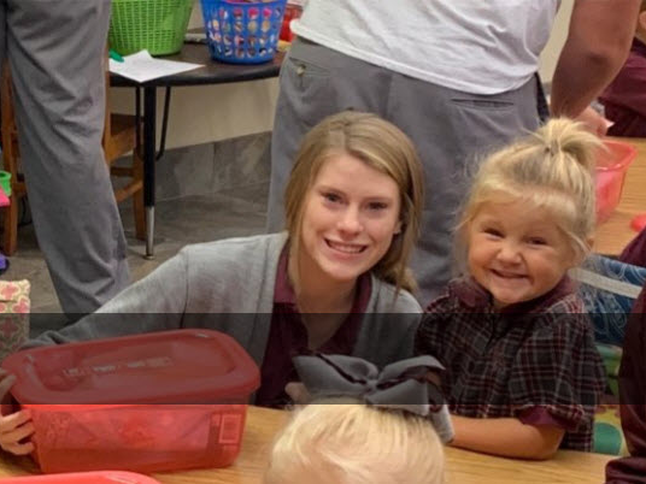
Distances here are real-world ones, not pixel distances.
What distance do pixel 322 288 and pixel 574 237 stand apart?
0.34 m

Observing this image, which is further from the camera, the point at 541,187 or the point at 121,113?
the point at 121,113

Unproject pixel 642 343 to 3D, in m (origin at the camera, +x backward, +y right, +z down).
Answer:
(-2.58, 0.37, 0.12)

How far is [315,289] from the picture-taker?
294 centimetres

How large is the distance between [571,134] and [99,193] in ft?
5.20

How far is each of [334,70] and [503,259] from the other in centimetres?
72

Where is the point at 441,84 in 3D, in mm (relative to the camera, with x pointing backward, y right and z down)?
(-3468, 186, -250)

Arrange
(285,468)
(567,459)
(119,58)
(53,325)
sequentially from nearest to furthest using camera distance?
(285,468)
(567,459)
(53,325)
(119,58)

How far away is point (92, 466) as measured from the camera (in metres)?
2.31

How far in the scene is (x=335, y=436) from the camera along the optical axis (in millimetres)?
2036

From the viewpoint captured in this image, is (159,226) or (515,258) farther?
(159,226)

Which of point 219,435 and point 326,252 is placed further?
point 326,252

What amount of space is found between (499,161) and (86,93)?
5.13ft

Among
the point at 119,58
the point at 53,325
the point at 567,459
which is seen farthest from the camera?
the point at 119,58

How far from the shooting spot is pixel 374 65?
137 inches

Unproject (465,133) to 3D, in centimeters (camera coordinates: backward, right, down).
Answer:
(-350, 23, -17)

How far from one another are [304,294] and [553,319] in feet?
1.10

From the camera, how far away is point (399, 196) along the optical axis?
2929 millimetres

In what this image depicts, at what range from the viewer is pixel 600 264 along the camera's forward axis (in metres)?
3.25

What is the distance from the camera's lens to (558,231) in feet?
9.55

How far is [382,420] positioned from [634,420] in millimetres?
579

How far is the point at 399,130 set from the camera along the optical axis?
10.2 feet

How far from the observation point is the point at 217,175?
264 inches
